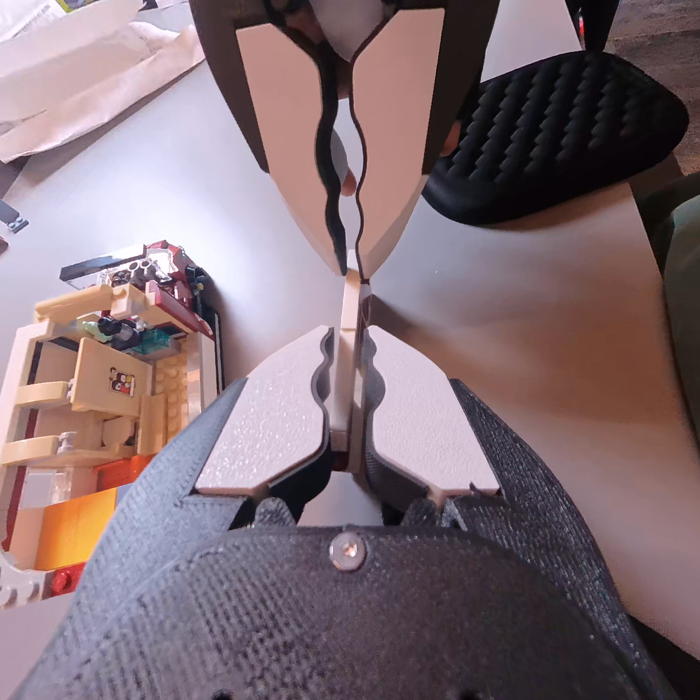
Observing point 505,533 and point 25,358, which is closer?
point 505,533

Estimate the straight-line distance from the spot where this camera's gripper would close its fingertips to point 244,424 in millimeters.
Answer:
77

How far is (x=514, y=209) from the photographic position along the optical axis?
0.198 metres

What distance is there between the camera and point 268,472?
0.218 feet

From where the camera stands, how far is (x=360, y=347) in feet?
0.497

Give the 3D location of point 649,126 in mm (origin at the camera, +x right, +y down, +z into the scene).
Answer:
(198, -148, 194)

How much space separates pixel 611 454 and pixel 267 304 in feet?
0.704

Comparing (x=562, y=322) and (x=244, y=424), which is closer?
(x=244, y=424)

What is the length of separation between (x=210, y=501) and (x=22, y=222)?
390 mm

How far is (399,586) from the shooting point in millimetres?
46

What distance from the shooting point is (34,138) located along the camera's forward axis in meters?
0.301

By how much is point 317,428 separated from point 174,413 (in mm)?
124

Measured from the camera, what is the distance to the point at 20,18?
26.9cm

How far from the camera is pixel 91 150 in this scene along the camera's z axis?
317 mm

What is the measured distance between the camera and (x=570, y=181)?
0.194m

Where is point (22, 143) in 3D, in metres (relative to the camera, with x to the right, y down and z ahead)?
(-0.330, -0.208, 0.296)

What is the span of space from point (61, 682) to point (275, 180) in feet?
0.465

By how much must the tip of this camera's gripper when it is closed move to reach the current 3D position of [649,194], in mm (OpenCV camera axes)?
(209, -99, 60)

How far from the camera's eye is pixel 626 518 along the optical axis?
0.134m

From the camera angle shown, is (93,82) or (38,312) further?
(93,82)

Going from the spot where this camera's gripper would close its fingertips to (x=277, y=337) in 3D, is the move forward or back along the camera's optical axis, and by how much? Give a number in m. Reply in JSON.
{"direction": "forward", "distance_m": 0.052}

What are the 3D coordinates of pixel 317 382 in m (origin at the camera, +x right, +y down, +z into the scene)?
(-0.011, 0.011, 0.095)

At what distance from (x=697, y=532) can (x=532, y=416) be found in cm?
7.6

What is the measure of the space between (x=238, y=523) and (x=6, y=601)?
10.8cm

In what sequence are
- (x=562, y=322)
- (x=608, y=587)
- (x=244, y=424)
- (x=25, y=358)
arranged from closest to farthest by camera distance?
(x=608, y=587) < (x=244, y=424) < (x=25, y=358) < (x=562, y=322)

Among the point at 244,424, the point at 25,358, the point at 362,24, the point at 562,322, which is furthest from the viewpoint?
the point at 562,322

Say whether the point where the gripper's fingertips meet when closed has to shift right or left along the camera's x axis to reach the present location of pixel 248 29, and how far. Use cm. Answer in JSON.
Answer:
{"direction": "left", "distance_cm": 3.2}
